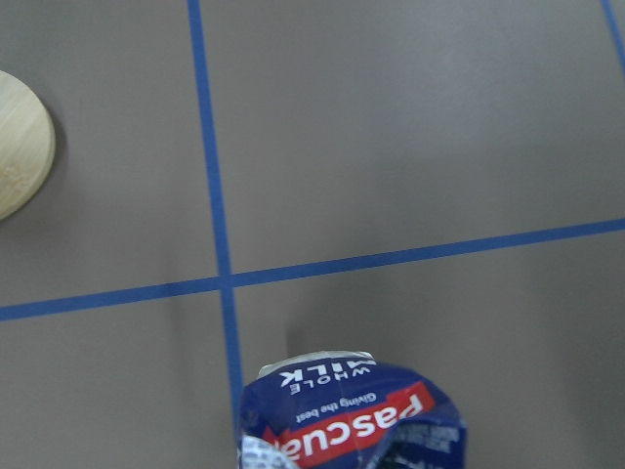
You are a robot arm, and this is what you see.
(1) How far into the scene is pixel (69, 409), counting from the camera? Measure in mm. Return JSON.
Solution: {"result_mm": 308}
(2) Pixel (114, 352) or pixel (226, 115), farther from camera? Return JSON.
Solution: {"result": "pixel (226, 115)"}
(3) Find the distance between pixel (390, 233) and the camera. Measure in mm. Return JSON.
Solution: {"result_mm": 367}
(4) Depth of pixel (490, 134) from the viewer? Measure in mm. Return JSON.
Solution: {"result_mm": 400}
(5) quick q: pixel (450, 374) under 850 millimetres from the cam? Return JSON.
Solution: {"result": true}
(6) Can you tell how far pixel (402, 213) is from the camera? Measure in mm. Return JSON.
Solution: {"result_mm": 373}
